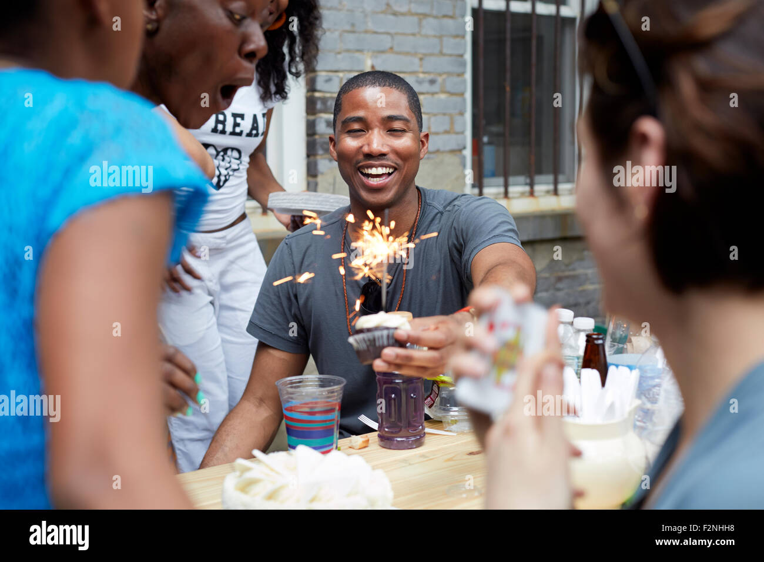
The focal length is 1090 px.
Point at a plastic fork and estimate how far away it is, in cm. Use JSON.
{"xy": [377, 427], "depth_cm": 156.0}
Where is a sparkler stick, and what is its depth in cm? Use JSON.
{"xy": [385, 266], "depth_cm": 174.9}
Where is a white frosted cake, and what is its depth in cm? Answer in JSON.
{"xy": [306, 482], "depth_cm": 117.1}
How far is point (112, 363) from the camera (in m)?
0.85
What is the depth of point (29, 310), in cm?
87.6
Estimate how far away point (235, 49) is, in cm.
117.0
